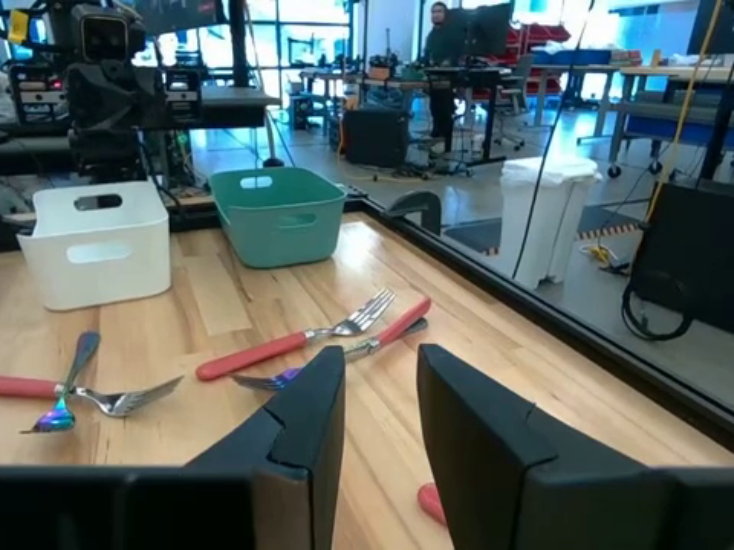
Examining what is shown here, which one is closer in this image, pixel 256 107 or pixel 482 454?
pixel 482 454

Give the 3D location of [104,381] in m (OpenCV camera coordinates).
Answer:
(-0.207, 0.084, 0.377)

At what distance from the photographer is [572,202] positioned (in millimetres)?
2369

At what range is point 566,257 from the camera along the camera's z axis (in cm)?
258.2

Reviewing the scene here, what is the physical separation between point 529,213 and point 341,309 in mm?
1939

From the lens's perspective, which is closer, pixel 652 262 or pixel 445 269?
pixel 445 269

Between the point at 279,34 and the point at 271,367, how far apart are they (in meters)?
4.84

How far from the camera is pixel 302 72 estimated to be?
15.507 ft

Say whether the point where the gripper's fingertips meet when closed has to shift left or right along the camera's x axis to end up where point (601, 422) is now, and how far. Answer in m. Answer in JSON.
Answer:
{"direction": "right", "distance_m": 0.161}

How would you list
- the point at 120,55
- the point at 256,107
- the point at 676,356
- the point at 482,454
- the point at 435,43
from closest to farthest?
1. the point at 482,454
2. the point at 120,55
3. the point at 256,107
4. the point at 676,356
5. the point at 435,43

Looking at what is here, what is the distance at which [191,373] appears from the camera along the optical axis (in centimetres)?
39.0

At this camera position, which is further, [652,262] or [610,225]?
[610,225]

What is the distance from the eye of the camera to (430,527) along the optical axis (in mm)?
271

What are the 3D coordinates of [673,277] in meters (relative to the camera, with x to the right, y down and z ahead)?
(1.343, 0.011, 2.239)

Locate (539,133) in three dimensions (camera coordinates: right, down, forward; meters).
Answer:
(1.816, -1.499, 5.354)

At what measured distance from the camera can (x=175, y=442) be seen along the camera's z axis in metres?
0.32

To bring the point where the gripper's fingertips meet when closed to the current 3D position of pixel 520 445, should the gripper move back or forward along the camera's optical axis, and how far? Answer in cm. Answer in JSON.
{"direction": "back", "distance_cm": 4.6}

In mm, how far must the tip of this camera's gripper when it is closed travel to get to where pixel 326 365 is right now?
21

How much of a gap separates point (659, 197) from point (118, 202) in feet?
7.41

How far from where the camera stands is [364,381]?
39.1cm

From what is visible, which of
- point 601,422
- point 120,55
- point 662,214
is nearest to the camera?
point 601,422

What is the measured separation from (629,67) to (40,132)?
4621mm

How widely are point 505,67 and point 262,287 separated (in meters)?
4.46

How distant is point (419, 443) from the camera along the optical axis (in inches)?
12.97

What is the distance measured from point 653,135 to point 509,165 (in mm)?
2805

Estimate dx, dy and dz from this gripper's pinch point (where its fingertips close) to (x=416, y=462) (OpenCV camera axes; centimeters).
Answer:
(2.7, 10.0, 20.6)

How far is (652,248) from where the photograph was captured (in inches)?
89.58
